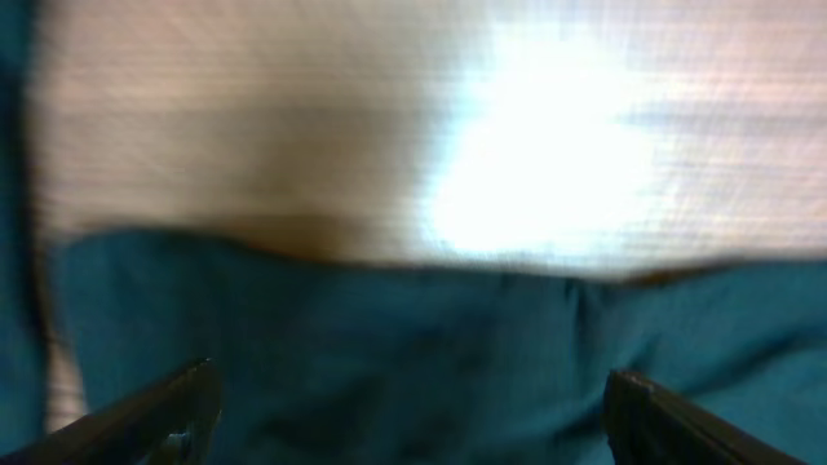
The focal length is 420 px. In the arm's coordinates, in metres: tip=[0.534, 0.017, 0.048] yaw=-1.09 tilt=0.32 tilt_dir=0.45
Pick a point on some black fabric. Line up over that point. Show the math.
Black fabric: at (427, 366)
Going straight down, the gripper lands at: (410, 309)
Gap right in the image ≈ 0.007 m
Gap up in the image ≈ -0.022 m
Image right, in the arm's axes = (cos(yaw), sin(yaw)) = (cos(-1.09), sin(-1.09)) = (0.462, -0.887)
Image up, in the arm's axes = (-sin(yaw), cos(yaw)) = (0.887, 0.462)
Move = gap right * image right + gap up * image up = 0.007 * (0.462, -0.887) + (-0.022) * (0.887, 0.462) = (-0.016, -0.016) m
Target = tip + move = (0.534, 0.017) + (-0.016, -0.016) = (0.518, 0.001) m
Length of the move = sqrt((-0.016)^2 + (-0.016)^2) = 0.023 m
Already lined up (within 0.02 m)? 0.023 >= 0.02, so no
